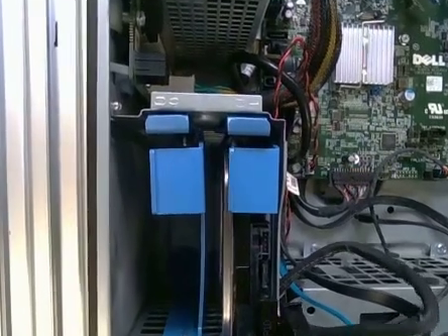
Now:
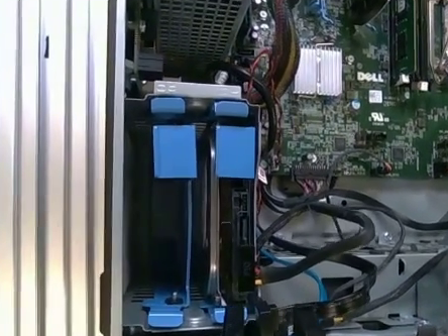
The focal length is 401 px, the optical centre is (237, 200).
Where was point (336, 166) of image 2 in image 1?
[383, 169]
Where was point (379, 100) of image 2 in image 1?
[439, 88]
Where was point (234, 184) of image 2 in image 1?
[253, 218]
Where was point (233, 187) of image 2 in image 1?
[252, 222]
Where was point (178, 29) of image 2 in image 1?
[190, 17]
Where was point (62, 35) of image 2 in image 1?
[71, 22]
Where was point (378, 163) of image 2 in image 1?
[434, 165]
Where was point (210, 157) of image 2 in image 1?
[224, 181]
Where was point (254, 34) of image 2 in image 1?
[288, 13]
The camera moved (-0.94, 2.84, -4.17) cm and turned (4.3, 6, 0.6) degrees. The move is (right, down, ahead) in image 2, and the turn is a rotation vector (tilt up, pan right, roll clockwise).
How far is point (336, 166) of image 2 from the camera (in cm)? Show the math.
Same point in image 1: (383, 169)
Lens distortion: small
With the camera's turn undone = (383, 169) rotated by (-4.3, -6, -0.6) degrees = (336, 198)
Shift in y = 198 - 166 = 32 px
Pixels from centre = 198 - 200 = -2 px
Depth = (focal length × move down - pixels from centre × move ahead) / shift = (401 × 2.84 - (-2) × (-4.17)) / 32 = (1138.84 - 8.34) / 32 = 1130.5 / 32 = 35.3 cm
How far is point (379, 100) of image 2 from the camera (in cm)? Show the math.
Same point in image 1: (439, 88)
Lens distortion: small
With the camera's turn undone = (439, 88) rotated by (-4.3, -6, -0.6) degrees = (385, 122)
Shift in y = 122 - 100 = 22 px
Pixels from centre = 122 - 200 = -78 px
Depth = (focal length × move down - pixels from centre × move ahead) / shift = (401 × 2.84 - (-78) × (-4.17)) / 22 = (1138.84 - 325.26) / 22 = 813.58 / 22 = 37.0 cm
